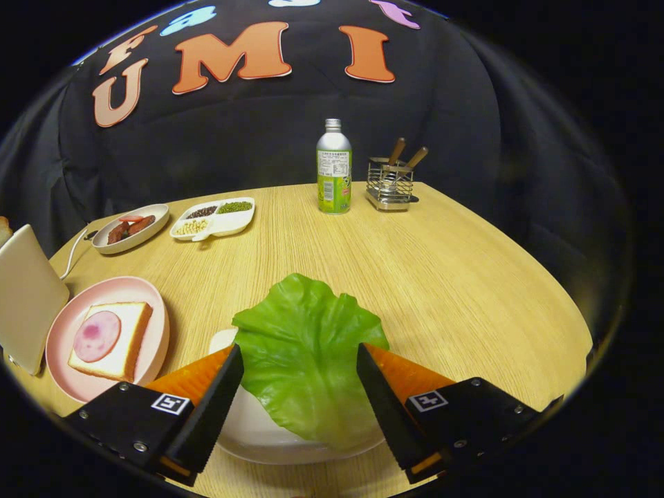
[request] Distance of the green lettuce leaf located at (304, 360) from the lens? Reply in plain English.
[reply] The green lettuce leaf located at (304, 360) sits about 13.3 cm away.
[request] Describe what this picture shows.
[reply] A two-jawed gripper is at a leafy green lettuce leaf above a white dish on a wooden table, with a pink plate of bread and a round pink slice, other dishes of food, a bottle and a wire rack with utensils nearby.
[request] Along the viewing direction, how far away is the point at (169, 138)? Reply in plain English.
[reply] About 52.1 cm.
[request] Tell me how far into the scene the green bottle located at (333, 169) sits, measured from the camera. Reply in plain English.
[reply] Approximately 38.2 cm.
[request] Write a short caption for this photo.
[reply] A gripper handles a lettuce leaf on a table set with food.
[request] Quick one: the point at (196, 137) or the point at (386, 280), which is farther out from the camera? Reply in plain English.
[reply] The point at (196, 137) is the farther one.
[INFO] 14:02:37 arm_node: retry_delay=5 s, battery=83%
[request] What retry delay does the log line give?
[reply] 5 s
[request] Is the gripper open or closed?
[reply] The gripper is open, with its two jaws apart on either side of the leaf.
